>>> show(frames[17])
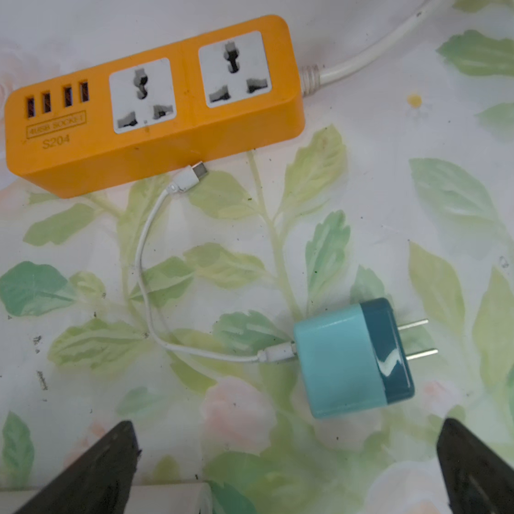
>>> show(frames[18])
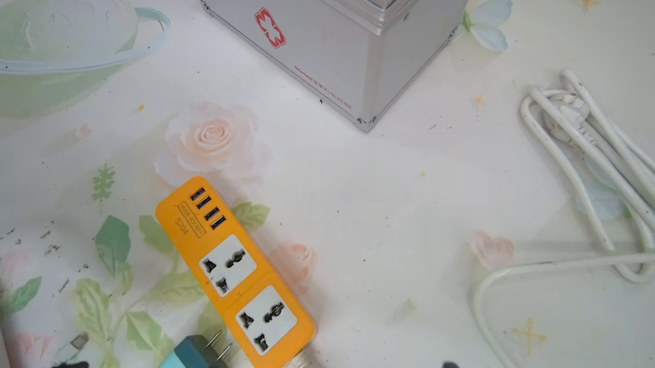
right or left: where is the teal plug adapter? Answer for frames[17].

right

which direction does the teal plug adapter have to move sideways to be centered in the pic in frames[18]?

right

